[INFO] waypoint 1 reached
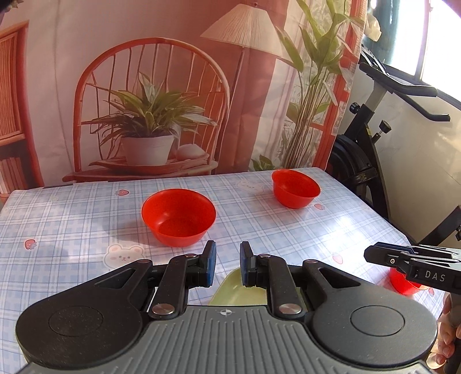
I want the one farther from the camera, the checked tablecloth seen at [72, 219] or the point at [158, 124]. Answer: The point at [158, 124].
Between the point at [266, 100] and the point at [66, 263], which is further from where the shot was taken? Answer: The point at [266, 100].
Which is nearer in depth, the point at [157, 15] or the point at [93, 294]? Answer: The point at [93, 294].
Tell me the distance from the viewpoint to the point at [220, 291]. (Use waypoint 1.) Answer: 23.8 centimetres.
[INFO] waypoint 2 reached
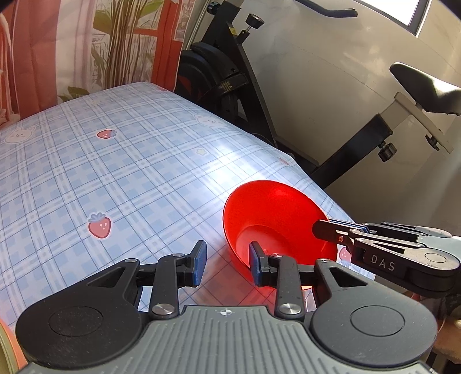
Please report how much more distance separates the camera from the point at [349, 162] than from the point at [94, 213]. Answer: 32.7 centimetres.
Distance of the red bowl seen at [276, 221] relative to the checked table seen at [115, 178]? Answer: 19.2 centimetres.
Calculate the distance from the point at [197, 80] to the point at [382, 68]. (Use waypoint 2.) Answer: 69.8 centimetres.
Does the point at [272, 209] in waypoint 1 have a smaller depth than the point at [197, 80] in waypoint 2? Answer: Yep.
